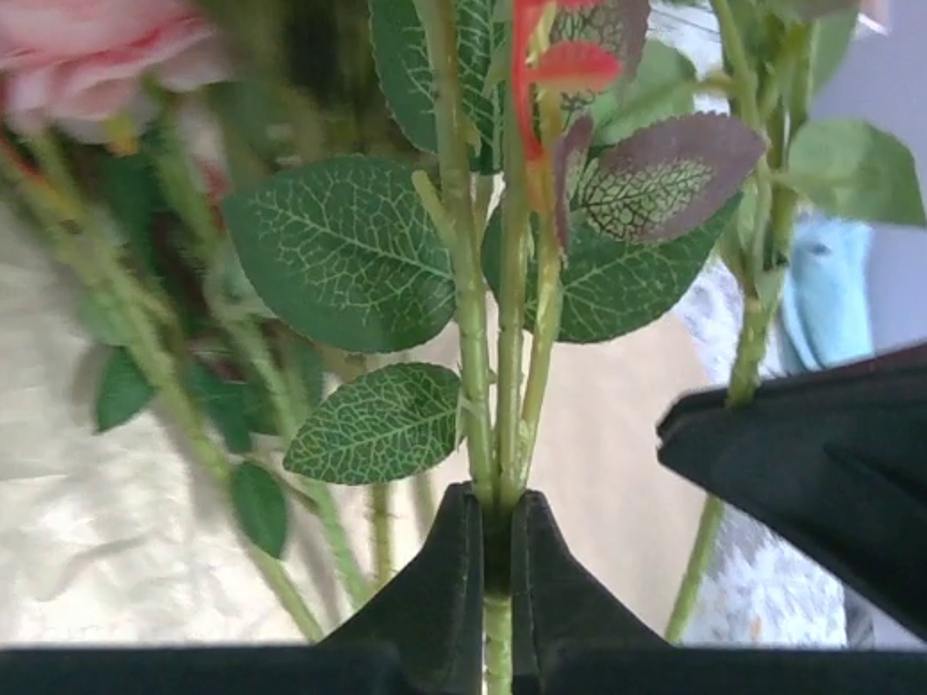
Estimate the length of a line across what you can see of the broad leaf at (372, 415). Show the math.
Actual span ≈ 2.1 cm
Edges: (372, 372), (372, 483)
Span in pixels = 483 − 372 = 111 px
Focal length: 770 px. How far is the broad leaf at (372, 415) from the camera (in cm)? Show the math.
Distance from the camera = focal length × actual span / span in pixels = 770 × 2.1 / 111 = 14.6 cm
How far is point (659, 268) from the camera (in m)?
0.13
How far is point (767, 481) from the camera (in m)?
0.18
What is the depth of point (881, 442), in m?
0.17
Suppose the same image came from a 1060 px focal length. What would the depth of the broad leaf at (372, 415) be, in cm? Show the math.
Distance from the camera = focal length × actual span / span in pixels = 1060 × 2.1 / 111 = 20.1 cm
